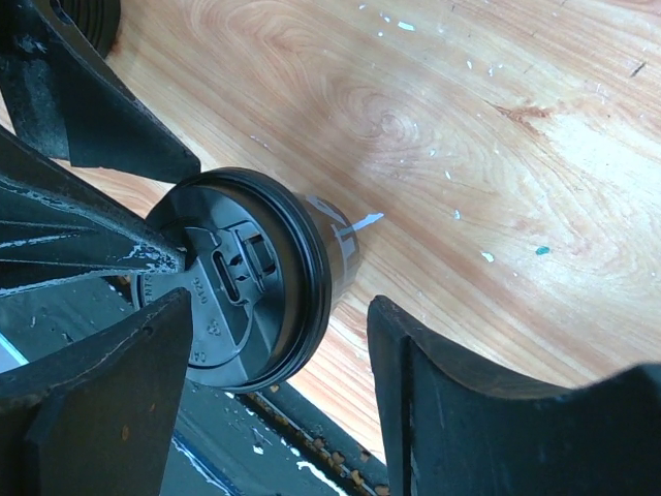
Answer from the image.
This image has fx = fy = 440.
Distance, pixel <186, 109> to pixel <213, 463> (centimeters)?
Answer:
24.9 cm
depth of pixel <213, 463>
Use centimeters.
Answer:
Roughly 31.5 cm.
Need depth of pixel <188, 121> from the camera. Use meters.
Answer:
I'd say 0.280 m.
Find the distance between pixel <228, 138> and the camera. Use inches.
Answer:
Around 10.7 in.
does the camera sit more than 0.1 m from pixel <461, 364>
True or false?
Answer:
false
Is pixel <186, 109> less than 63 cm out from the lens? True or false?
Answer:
true
